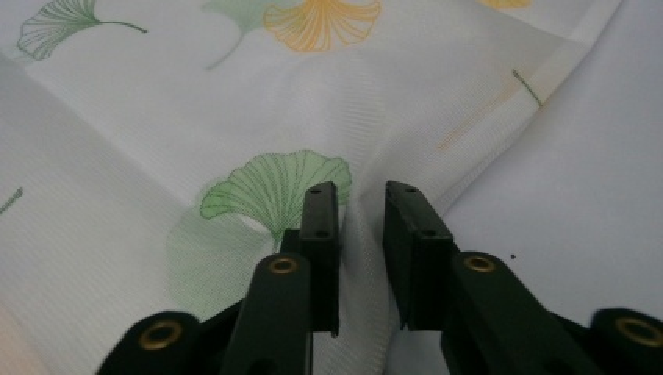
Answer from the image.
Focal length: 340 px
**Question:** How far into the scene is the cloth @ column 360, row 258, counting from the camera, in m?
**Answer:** 0.094 meters.

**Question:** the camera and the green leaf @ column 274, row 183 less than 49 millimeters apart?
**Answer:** No.

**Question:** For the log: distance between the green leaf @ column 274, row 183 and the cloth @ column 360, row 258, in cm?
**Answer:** 3.7 centimeters.

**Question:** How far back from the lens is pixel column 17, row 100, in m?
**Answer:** 0.146 meters.

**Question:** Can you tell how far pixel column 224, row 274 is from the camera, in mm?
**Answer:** 96 millimeters.

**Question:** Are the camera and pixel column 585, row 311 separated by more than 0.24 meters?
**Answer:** No.

